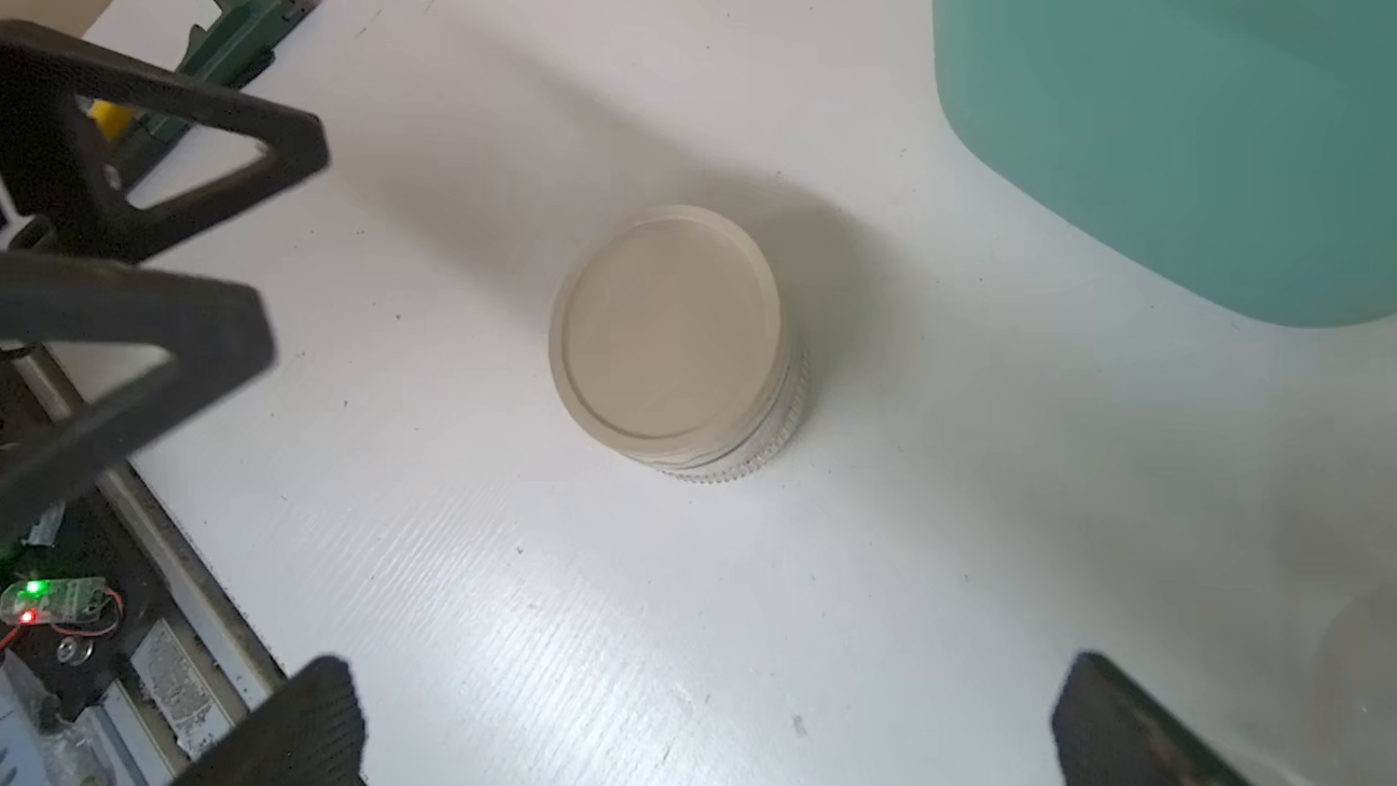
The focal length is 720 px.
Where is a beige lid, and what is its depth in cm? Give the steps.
Pixel: (668, 333)
Opposite edges: (585, 428), (761, 252)
Apparent span = sqrt((761 - 585)^2 + (428 - 252)^2) = 249 px
Actual span ≈ 7.5 cm
Depth = focal length * actual span / apparent span = 720 * 7.5 / 249 = 21.7 cm
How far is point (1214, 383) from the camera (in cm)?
25.2
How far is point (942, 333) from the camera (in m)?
0.281
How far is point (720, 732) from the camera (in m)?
0.257
